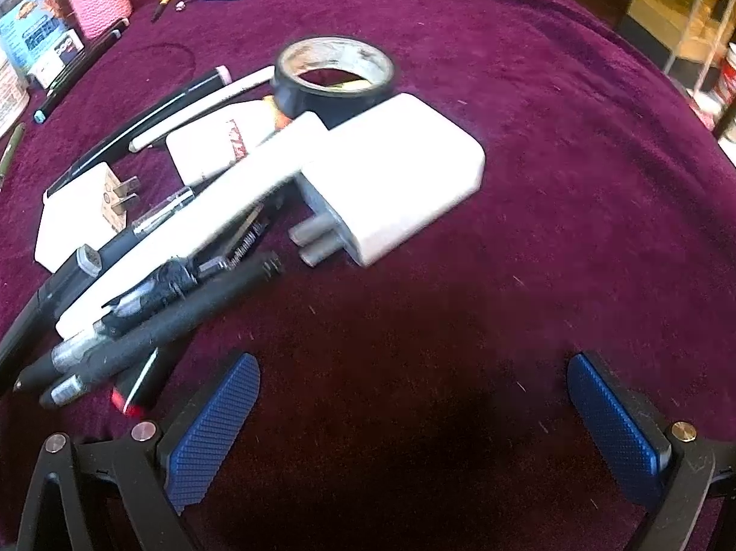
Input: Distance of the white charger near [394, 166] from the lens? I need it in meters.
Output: 0.123
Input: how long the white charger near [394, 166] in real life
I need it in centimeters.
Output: 7.2
